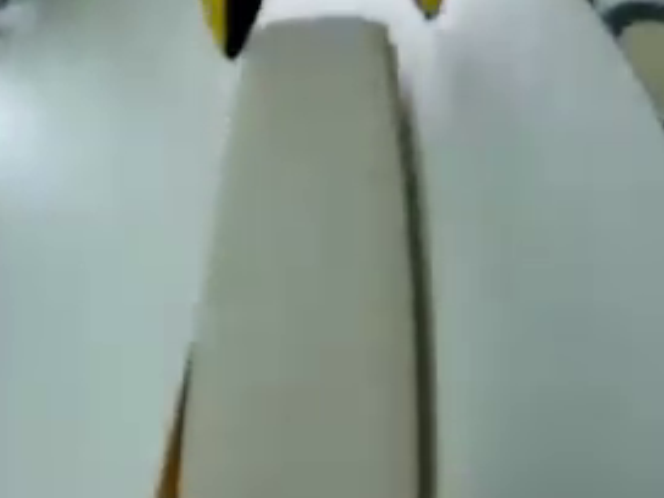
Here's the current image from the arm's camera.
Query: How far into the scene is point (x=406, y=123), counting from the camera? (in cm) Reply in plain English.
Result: Somewhere near 20.8 cm.
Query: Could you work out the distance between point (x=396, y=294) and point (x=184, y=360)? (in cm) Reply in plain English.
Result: Approximately 8.4 cm.
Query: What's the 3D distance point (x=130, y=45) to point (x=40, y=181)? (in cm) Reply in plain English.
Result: It comes to 14.8 cm.
